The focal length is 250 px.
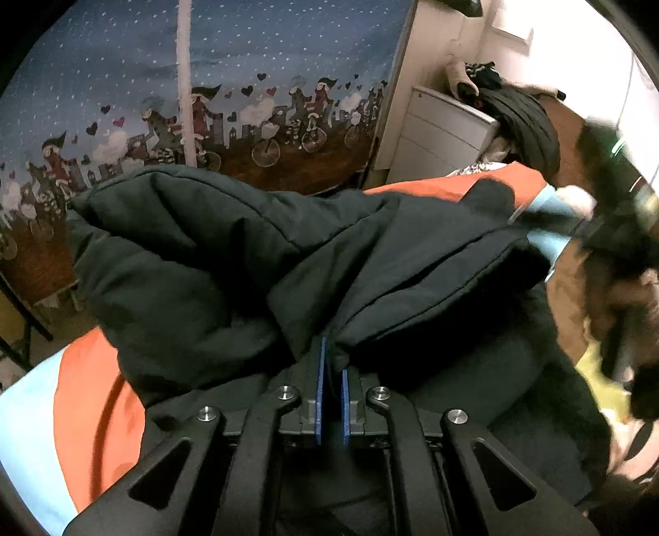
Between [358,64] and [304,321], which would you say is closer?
[304,321]

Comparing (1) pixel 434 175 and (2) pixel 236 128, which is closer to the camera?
(2) pixel 236 128

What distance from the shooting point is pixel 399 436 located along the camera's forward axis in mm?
57

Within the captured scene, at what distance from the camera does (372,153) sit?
1.070 m

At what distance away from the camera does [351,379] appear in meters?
0.087

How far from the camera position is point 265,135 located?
593mm

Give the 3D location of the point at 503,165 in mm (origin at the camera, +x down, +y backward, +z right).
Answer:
(-320, -541, 490)

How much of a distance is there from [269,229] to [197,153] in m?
0.536

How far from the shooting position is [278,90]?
50.5 cm

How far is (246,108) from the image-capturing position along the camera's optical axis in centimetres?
49.4

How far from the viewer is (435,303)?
101mm

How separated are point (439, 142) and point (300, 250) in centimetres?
105.9

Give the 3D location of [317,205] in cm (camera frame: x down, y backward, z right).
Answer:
(-4.9, -16.7, -0.9)

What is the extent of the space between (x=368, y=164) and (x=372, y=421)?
3.933ft

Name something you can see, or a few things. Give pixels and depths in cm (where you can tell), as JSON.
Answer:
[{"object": "jacket", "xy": [288, 256], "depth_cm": 14.3}, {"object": "bedspread", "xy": [95, 396]}, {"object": "printed curtain", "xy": [246, 83], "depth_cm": 43.9}]

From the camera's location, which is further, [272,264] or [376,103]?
[376,103]

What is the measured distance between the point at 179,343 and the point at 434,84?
1335 millimetres

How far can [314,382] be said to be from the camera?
0.083 metres
